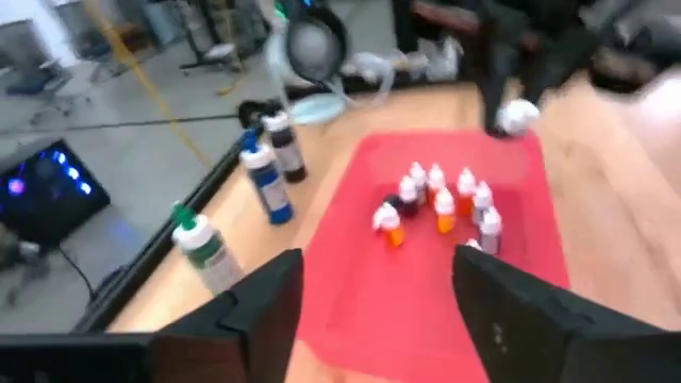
Operator: How far does the green-capped bottle located at <203, 244> lie from the point of view of this shot, in inches? Answer in a sentence.
Robot: The camera is 11.4 inches from the green-capped bottle located at <203, 244>.
Operator: Left or right of the gripper: the green-capped bottle located at <203, 244>? Tell me briefly.
Robot: Left!
